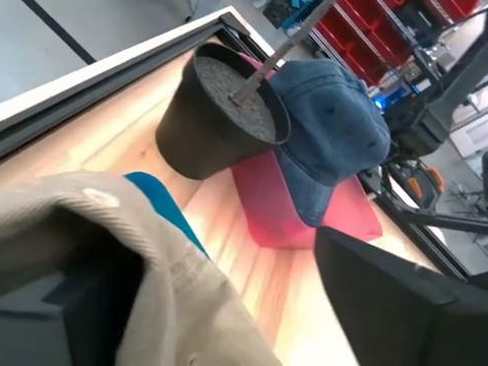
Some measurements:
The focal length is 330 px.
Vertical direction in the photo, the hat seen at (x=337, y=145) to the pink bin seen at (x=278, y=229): down.
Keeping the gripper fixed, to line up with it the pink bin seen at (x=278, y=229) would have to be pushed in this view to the left.
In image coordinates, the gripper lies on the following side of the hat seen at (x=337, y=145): left.
